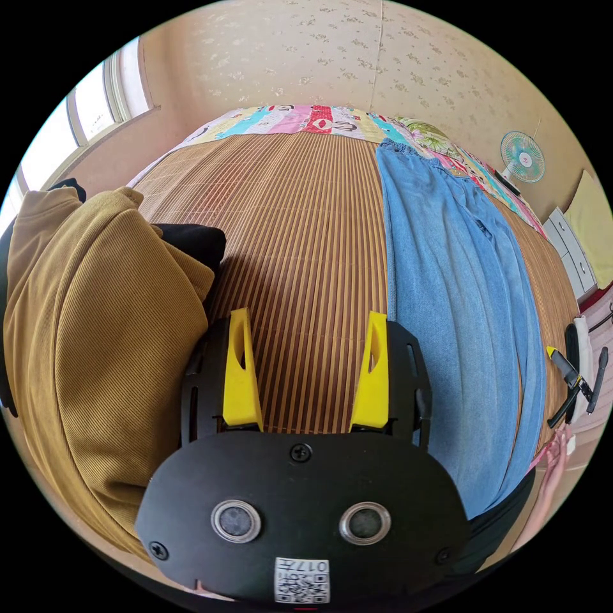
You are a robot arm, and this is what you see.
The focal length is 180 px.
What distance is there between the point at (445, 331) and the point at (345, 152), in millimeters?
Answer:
470 mm.
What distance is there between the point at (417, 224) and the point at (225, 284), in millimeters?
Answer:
304 mm.
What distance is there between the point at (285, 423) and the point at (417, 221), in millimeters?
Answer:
345 mm.
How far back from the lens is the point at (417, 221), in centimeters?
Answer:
25 cm.
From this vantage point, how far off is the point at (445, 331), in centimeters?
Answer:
18 cm.
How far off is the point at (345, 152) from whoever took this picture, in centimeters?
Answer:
35 cm.
